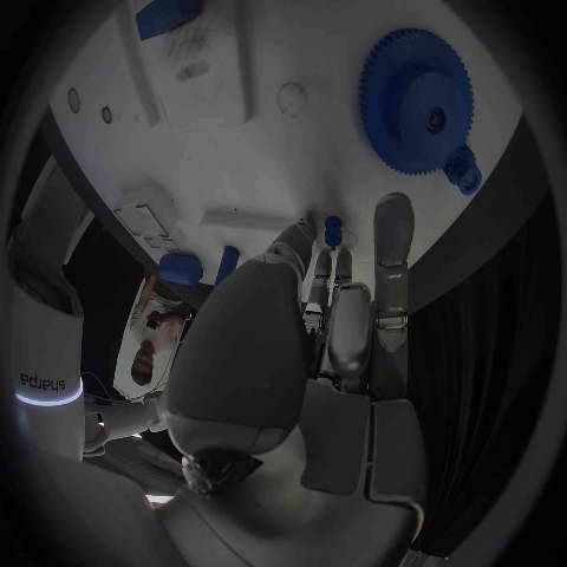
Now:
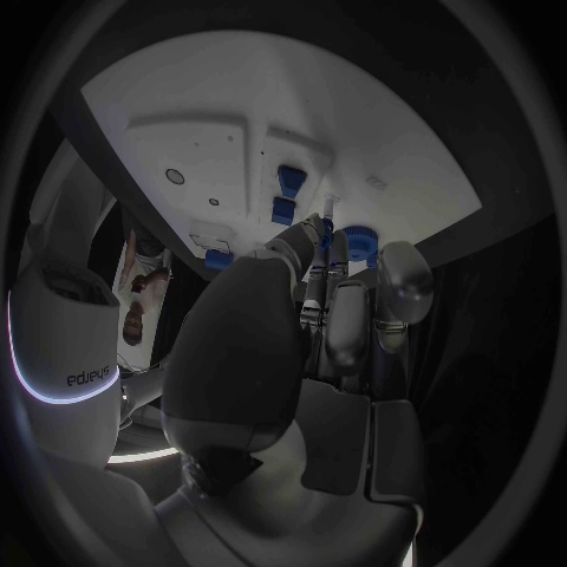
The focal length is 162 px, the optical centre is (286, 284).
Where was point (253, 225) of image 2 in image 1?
[179, 153]
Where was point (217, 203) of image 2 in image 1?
[111, 116]
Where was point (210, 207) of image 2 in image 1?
[109, 132]
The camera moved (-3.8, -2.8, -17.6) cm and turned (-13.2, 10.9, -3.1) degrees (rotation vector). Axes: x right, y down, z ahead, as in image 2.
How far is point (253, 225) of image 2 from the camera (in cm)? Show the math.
In image 1: (179, 153)
Lens distortion: too large to triangulate
Depth ~ 22.8 cm
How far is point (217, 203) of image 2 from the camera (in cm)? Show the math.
In image 1: (111, 116)
Lens distortion: too large to triangulate
Depth ~ 17.4 cm
